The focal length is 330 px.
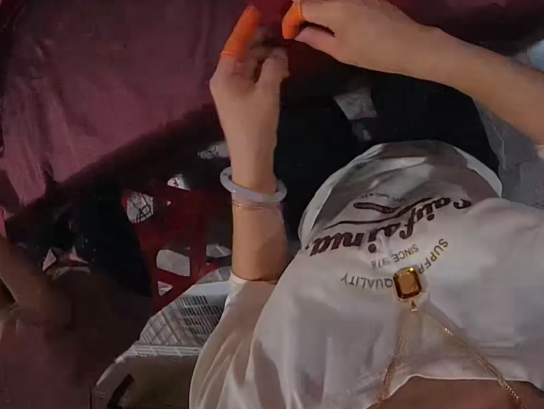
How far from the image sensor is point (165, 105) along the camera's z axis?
0.37 meters

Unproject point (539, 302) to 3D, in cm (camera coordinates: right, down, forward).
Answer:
(16.2, 6.9, 15.3)

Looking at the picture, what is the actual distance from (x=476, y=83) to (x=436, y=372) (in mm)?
235

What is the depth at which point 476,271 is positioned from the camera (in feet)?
0.64

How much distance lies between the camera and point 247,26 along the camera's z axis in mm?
277

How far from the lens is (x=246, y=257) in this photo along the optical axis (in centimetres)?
36.0

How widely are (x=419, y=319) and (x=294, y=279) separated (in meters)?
0.10

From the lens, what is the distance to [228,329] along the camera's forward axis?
0.31m

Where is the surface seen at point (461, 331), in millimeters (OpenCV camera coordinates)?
(113, 84, 173)

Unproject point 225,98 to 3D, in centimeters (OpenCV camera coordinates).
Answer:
(-4.1, -8.8, 27.3)

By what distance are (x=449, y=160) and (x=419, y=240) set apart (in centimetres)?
23.0

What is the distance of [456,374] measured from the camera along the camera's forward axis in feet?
0.49

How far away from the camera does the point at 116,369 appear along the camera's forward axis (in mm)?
717

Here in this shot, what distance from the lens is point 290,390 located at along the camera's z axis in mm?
195

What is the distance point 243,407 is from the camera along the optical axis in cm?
20.2
